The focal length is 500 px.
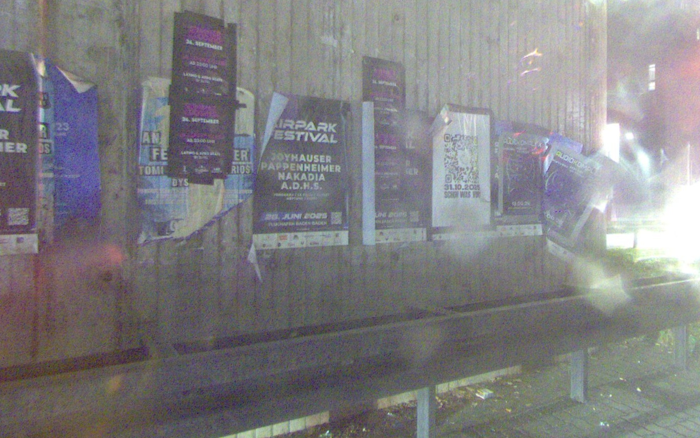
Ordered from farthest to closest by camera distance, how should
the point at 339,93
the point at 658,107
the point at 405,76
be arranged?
the point at 658,107 > the point at 405,76 > the point at 339,93

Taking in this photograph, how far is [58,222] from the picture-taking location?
2.27 m

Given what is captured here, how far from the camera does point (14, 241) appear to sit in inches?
85.5

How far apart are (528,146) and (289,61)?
206 centimetres

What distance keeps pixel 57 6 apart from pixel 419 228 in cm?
233

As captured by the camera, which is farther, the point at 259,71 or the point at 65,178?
the point at 259,71

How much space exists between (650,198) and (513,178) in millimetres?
45021

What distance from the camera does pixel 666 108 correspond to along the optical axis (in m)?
41.9

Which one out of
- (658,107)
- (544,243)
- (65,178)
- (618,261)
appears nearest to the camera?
(65,178)

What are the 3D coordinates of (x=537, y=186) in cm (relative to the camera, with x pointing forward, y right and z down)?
(388, 148, -25)

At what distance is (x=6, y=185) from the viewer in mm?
2138

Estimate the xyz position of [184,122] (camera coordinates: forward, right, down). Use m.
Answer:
(2.49, -0.83, -0.47)

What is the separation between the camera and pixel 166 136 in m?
2.45

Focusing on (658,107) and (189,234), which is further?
(658,107)

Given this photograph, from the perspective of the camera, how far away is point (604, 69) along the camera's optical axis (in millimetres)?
4384

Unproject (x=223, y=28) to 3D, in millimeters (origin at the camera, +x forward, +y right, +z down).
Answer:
(2596, -669, -967)

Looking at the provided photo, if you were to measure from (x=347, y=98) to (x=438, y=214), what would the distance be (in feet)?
3.30

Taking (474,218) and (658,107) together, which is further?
(658,107)

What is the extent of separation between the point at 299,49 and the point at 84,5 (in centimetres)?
107

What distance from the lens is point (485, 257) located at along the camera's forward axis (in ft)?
11.9

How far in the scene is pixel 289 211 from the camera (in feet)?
9.31

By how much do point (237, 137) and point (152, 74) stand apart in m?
0.51

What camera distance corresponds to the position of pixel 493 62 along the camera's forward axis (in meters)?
3.62
